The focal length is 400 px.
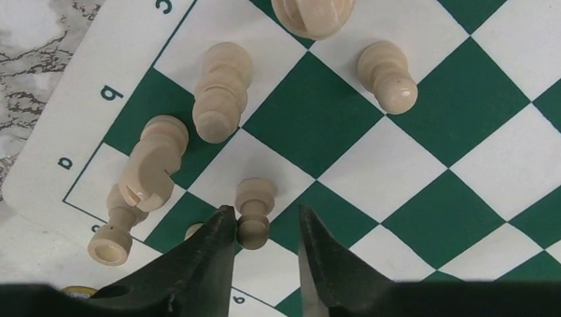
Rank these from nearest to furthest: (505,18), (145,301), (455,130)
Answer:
(145,301), (505,18), (455,130)

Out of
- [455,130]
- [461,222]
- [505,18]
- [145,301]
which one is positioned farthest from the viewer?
[461,222]

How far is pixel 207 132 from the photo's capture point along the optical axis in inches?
3.99

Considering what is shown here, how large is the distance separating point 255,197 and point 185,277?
0.247 ft

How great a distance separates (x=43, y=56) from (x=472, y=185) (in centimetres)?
16.5

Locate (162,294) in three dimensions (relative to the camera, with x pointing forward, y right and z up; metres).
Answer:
(0.070, -0.021, -0.024)

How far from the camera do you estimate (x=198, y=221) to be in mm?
172

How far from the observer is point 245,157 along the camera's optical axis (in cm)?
15.4

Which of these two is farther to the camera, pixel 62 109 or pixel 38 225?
pixel 38 225

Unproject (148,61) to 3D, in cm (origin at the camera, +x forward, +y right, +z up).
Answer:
(13.4, -4.3, 3.2)

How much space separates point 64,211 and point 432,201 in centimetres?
15.3

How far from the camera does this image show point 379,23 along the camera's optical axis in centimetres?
12.7

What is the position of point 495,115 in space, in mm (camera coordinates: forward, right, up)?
(144, 78, 16)

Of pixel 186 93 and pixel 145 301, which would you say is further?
pixel 186 93

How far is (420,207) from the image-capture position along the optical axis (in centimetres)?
16.8

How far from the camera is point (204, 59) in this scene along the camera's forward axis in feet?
0.428

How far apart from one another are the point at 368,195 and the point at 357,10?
0.241 feet

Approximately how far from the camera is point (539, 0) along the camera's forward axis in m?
0.123

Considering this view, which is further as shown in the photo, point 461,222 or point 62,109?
point 461,222

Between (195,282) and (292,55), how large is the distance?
7.9 cm

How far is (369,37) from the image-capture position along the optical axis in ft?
0.425

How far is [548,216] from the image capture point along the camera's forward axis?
171 millimetres

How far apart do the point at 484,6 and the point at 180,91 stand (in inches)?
4.01
